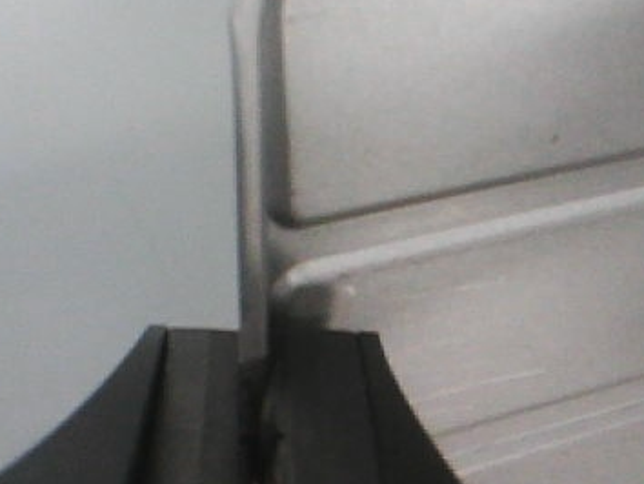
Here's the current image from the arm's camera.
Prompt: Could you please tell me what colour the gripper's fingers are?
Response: Dark grey or black

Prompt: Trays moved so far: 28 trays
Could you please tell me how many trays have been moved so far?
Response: 28 trays

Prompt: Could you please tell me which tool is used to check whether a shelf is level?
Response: A spirit level

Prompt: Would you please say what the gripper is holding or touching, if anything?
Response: The gripper's fingers appear to be closed around the thin edge of a pale, ridged object.

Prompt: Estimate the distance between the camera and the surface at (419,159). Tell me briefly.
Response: Roughly 15.3 centimetres.

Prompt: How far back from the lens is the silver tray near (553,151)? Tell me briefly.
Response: Roughly 16.5 centimetres.

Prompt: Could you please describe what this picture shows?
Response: A blurry close-up shows two dark gripper fingers at the thin rim of a pale greyish object with raised ridges, with a plain light blue-grey area on the left.

